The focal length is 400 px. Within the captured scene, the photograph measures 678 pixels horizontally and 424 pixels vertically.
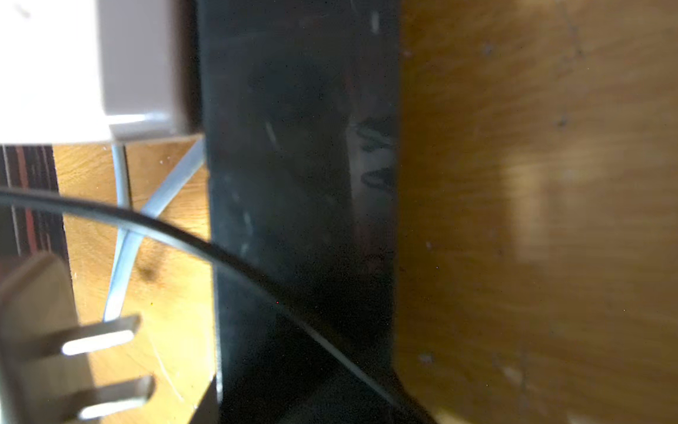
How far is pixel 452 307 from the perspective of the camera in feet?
0.33

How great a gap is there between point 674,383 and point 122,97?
10.0 cm

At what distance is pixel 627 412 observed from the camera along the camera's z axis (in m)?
0.08

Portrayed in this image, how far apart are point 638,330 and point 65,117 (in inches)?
4.06

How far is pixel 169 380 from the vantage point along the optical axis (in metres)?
0.24

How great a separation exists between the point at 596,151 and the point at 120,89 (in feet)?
0.27

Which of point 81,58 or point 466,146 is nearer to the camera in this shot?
point 81,58

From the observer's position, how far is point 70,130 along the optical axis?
6.2 cm

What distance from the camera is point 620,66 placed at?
69mm

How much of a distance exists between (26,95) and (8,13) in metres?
0.01

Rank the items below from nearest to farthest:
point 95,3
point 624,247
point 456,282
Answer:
point 95,3, point 624,247, point 456,282

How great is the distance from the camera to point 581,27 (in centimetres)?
7.1

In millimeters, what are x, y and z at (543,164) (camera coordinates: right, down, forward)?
(38, -9, 80)

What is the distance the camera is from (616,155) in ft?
0.24

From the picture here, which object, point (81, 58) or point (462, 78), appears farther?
point (462, 78)

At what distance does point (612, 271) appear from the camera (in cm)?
7.7

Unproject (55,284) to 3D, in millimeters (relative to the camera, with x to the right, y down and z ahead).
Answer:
(-57, 13, 75)
